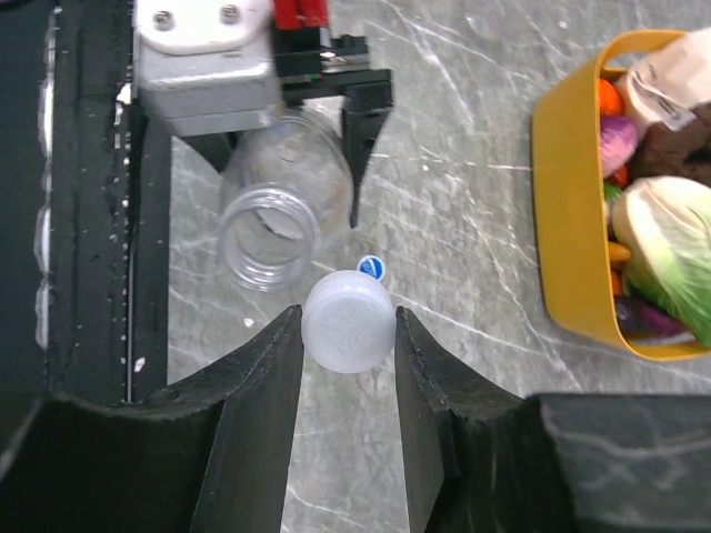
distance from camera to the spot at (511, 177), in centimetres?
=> roughly 50.1 cm
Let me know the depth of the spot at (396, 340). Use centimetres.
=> roughly 13.6 cm
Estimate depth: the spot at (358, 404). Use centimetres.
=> roughly 45.1 cm
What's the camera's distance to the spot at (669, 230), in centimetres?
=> roughly 39.4 cm
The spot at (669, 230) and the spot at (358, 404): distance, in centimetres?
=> roughly 33.9 cm
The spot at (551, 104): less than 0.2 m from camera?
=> no
